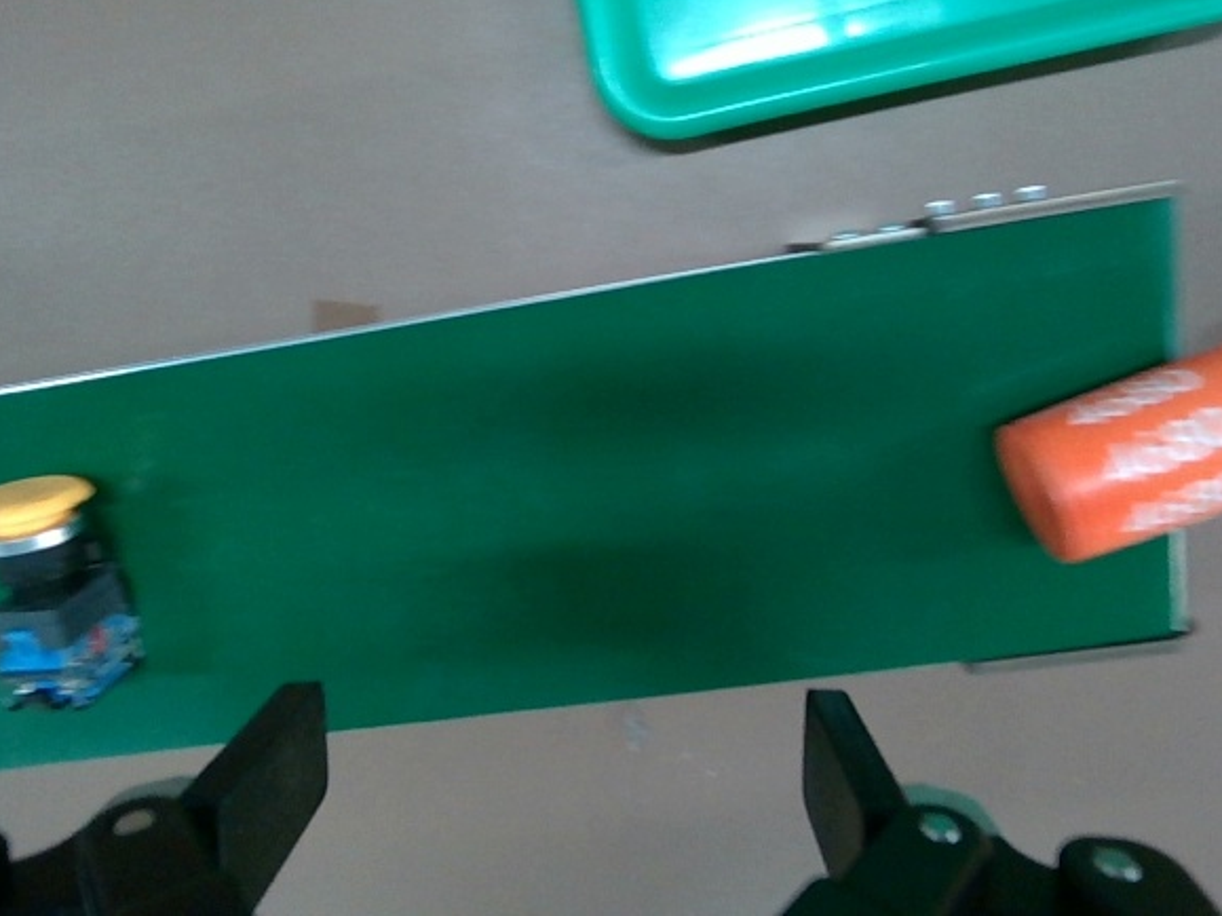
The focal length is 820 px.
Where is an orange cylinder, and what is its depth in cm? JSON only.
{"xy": [1159, 442], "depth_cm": 24.6}
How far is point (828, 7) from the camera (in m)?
0.31
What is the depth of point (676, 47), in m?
0.32
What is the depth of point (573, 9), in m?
0.32
